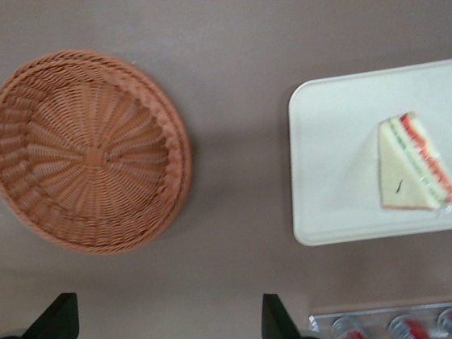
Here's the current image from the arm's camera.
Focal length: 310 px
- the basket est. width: 28.9 cm.
